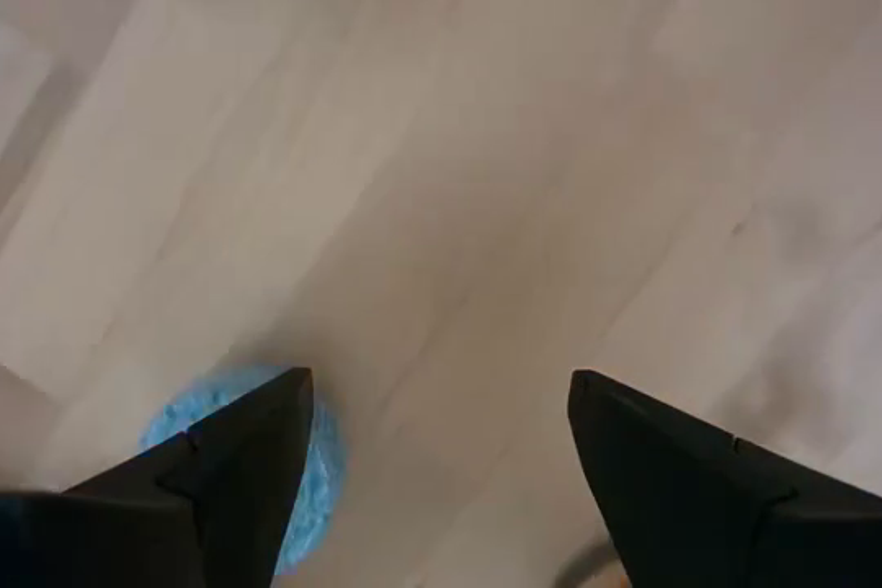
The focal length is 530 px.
how far is the blue holder located at [324, 469] off the gripper line vertically in the hand cam
Reply in plain English.
Answer:
The vertical component of the blue holder located at [324, 469]'s offset from the gripper axis, in the wrist image, is 0.051 metres down.
How far does the hand need to go straight ahead to be even with the blue holder located at [324, 469]? Reply in plain English.
Answer:
In the gripper's forward direction, the gap from the tips to the blue holder located at [324, 469] measures 0.041 metres.
What lateral correction lines the TCP up with the blue holder located at [324, 469]? Reply in plain English.
Answer:
Centering the tool tip on the blue holder located at [324, 469] calls for a sideways translation of 0.031 metres to the left.
